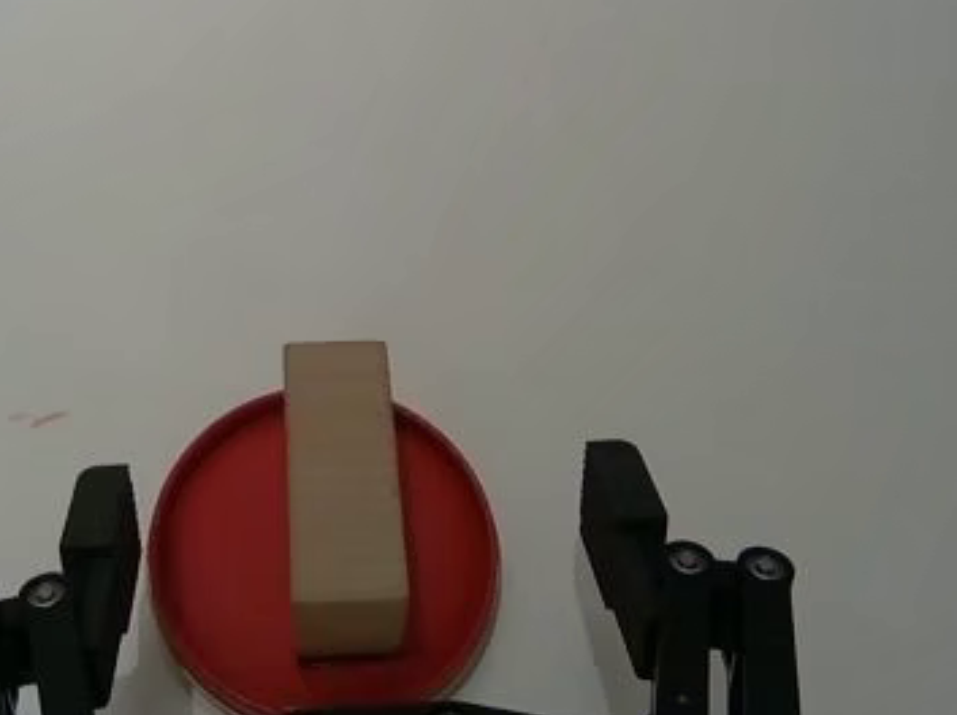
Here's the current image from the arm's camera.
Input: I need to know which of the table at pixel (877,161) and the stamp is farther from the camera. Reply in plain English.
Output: Between the table and the stamp, the greater distance from the camera belongs to the table.
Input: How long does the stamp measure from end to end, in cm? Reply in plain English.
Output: From one end to the other, the stamp is roughly 5.2 cm.
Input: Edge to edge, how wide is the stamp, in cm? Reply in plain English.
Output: The estimated width of the stamp is 1.7 cm.
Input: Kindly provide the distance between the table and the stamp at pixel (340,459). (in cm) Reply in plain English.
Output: In the real scene, the table and the stamp are separated by 16.7 cm, point to point.
